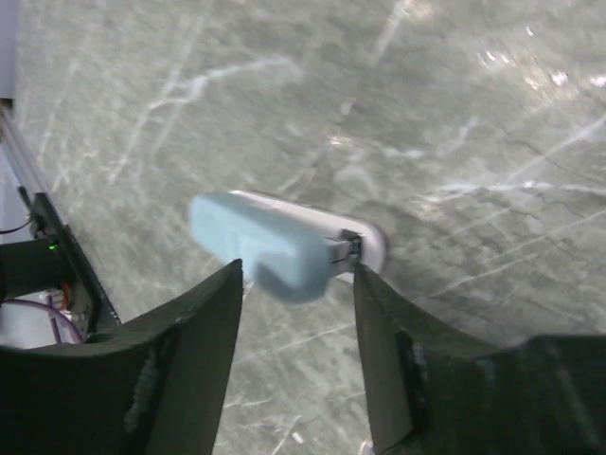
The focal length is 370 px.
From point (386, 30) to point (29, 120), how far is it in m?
0.528

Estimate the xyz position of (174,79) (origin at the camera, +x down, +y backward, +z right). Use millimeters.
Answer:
(-105, -265, -96)

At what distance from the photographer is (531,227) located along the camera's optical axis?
0.134 metres

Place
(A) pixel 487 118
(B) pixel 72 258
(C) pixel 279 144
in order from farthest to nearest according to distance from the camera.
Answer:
(B) pixel 72 258 → (C) pixel 279 144 → (A) pixel 487 118

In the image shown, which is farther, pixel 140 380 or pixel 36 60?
pixel 36 60

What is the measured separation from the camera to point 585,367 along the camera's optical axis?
0.107 ft

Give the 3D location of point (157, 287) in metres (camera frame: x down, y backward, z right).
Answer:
(0.053, -0.320, -0.131)

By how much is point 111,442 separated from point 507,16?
16.5cm

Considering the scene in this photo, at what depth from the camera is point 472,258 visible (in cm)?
14.9

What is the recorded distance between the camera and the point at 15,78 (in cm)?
51.1

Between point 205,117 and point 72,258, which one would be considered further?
point 72,258

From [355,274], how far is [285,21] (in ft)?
0.463

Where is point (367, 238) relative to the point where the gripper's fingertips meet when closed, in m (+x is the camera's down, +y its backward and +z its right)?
(-0.013, -0.026, 0.033)

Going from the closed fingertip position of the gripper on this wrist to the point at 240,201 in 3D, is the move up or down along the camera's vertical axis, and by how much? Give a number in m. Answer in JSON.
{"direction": "up", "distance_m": 0.031}

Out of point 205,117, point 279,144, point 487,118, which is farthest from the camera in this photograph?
point 205,117

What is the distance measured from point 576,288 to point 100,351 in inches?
5.62

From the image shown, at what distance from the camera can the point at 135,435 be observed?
65mm

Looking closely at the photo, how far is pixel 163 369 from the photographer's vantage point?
70 millimetres

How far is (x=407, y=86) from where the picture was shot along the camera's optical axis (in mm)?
157

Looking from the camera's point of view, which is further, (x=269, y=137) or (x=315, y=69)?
(x=269, y=137)

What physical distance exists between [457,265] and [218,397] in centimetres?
10.4

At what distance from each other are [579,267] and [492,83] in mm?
72

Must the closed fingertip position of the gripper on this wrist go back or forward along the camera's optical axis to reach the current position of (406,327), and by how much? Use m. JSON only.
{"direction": "back", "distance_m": 0.066}

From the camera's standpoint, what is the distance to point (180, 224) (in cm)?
28.4

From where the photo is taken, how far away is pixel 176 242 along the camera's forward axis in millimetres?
290

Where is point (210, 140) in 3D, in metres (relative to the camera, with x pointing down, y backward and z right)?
(-0.056, -0.247, -0.066)

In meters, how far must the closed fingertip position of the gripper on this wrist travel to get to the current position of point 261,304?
0.094
